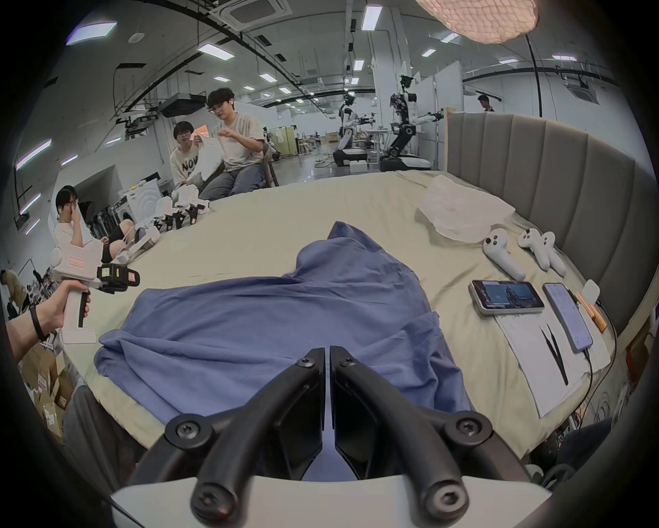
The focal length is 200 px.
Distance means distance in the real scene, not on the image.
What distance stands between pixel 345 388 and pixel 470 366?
0.684 feet

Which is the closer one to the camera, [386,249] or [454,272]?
[454,272]

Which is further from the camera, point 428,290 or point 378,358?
point 428,290

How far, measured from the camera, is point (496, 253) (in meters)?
0.303

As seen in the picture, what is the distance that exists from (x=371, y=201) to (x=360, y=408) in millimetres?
623

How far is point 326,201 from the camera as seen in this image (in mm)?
665

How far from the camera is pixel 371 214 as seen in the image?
52.9 centimetres

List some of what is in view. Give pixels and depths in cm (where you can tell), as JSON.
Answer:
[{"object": "padded headboard", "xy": [571, 179]}, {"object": "shirt", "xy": [249, 322], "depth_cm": 27.8}]

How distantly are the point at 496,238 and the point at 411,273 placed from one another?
0.227m

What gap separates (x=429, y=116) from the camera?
1.732 meters

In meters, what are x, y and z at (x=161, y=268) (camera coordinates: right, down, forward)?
(-0.524, 0.012, 0.462)

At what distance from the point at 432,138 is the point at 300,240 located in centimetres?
364.4

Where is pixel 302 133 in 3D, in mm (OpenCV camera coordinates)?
(-942, -4470, 5659)

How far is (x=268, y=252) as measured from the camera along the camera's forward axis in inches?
17.33

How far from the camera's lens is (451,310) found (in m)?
0.249

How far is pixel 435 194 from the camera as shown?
0.439 metres

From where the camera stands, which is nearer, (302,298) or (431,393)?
(431,393)

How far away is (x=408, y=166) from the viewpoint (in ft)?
6.999
